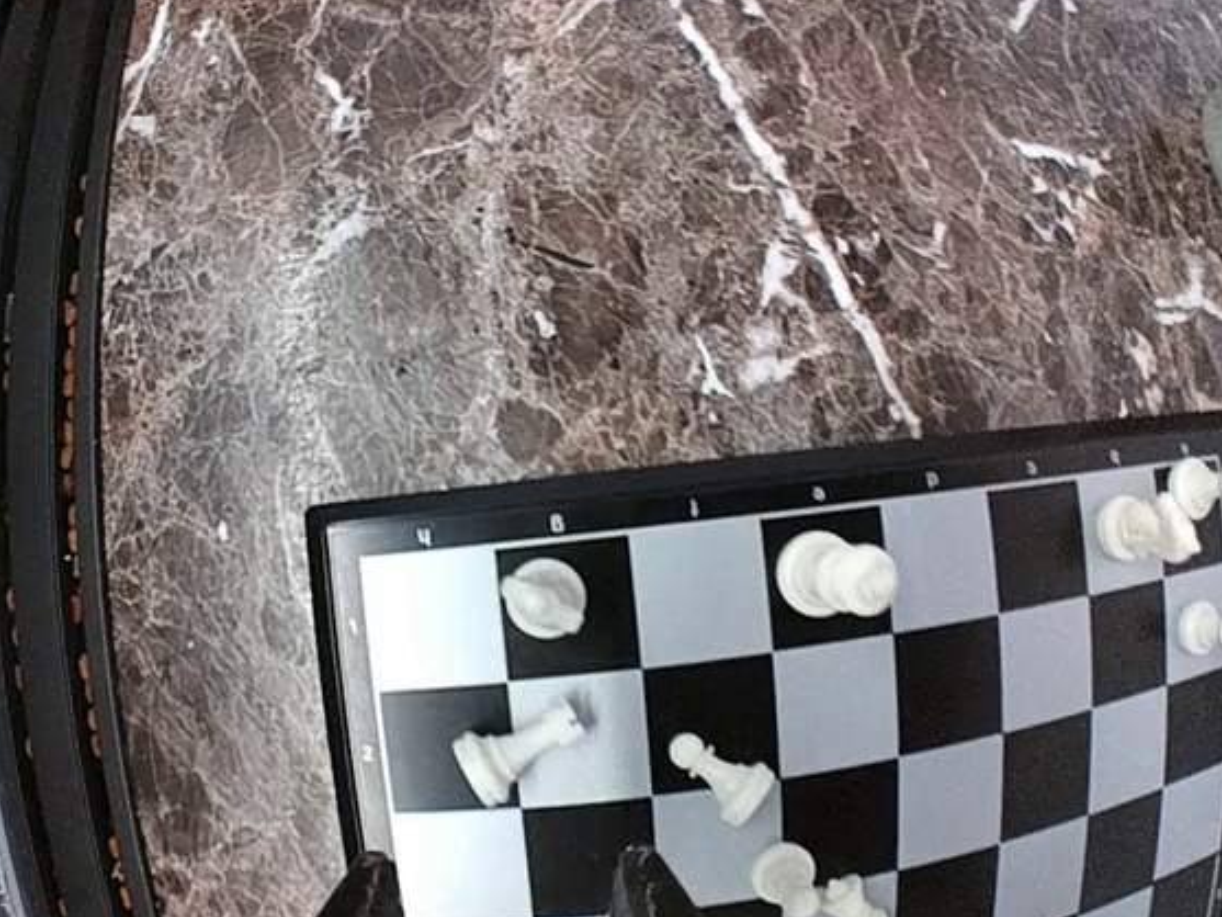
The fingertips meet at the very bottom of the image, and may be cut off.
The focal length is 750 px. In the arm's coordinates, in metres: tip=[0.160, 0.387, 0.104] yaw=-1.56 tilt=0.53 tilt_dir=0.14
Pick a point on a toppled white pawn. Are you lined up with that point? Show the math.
Toppled white pawn: at (492, 764)
Spot straight below the gripper: (531, 762)
Error right in the picture ≈ -0.009 m
Error up in the picture ≈ 0.001 m
Picture right, in the arm's axes = (cos(yaw), sin(yaw)) = (cos(-1.56), sin(-1.56)) = (0.011, -1.000)
Picture up, in the arm's axes = (-sin(yaw), cos(yaw)) = (1.000, 0.011)
Move = error right × picture right + error up × picture up = -0.009 × (0.011, -1.000) + 0.001 × (1.000, 0.011) = (0.001, 0.009) m
Target = tip + move = (0.160, 0.387) + (0.001, 0.009) = (0.161, 0.396) m
Length of the move = √(0.001² + 0.009²) = 0.009 m
Lined up (within 0.02 m)? 0.009 < 0.02, so yes
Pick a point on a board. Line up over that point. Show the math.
Board: at (999, 749)
Spot straight below the gripper: (531, 762)
Error right in the picture ≈ 0.122 m
Error up in the picture ≈ -0.006 m
Picture right, in the arm's axes = (cos(yaw), sin(yaw)) = (cos(-1.56), sin(-1.56)) = (0.011, -1.000)
Picture up, in the arm's axes = (-sin(yaw), cos(yaw)) = (1.000, 0.011)
Move = error right × picture right + error up × picture up = 0.122 × (0.011, -1.000) + (-0.006) × (1.000, 0.011) = (-0.005, -0.122) m
Target = tip + move = (0.160, 0.387) + (-0.005, -0.122) = (0.155, 0.265) m
Length of the move = √((-0.005)² + (-0.122)²) = 0.122 m
Already lined up (within 0.02 m)? 0.122 ≥ 0.02, so no
